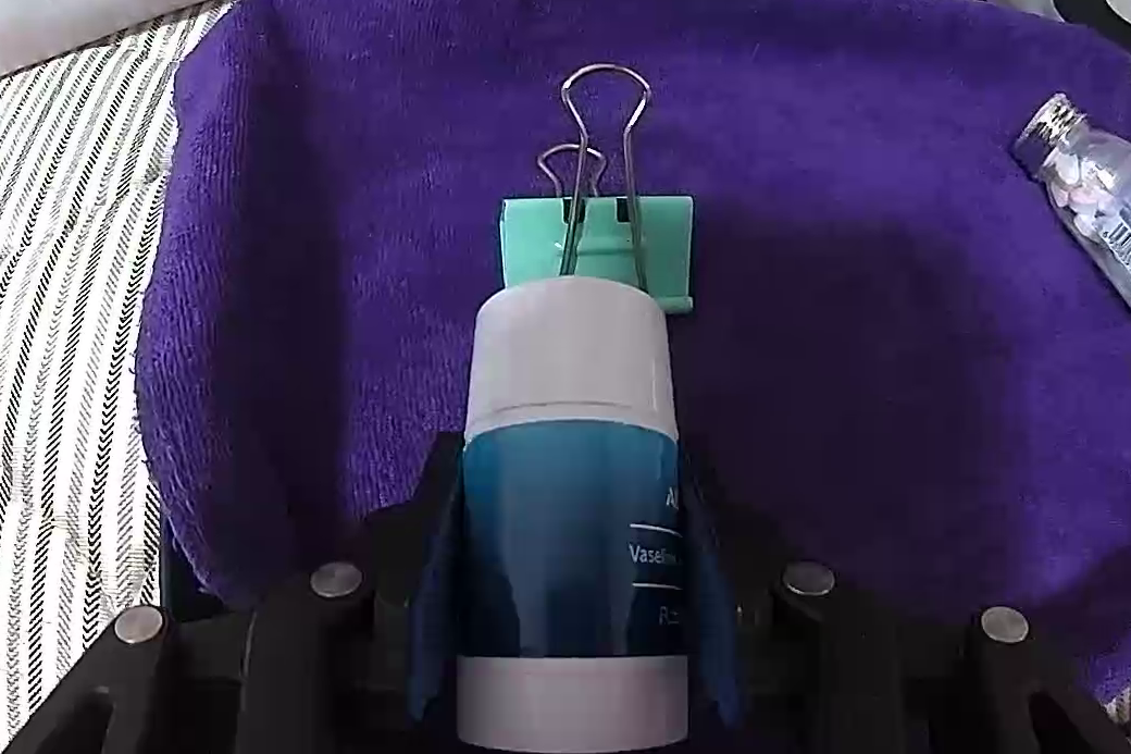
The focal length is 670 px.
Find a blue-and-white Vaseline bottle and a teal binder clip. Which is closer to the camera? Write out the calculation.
Blue-and-white Vaseline bottle: at (575, 556), depth ≈ 8.7 cm
Teal binder clip: at (630, 237), depth ≈ 14.0 cm
Depths: 8.7 < 14.0
Closer to the camera: blue-and-white Vaseline bottle
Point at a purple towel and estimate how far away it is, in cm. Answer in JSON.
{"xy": [907, 370], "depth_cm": 14.9}
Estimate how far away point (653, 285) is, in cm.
14.4
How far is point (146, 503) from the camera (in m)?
0.12
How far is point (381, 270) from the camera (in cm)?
14.9
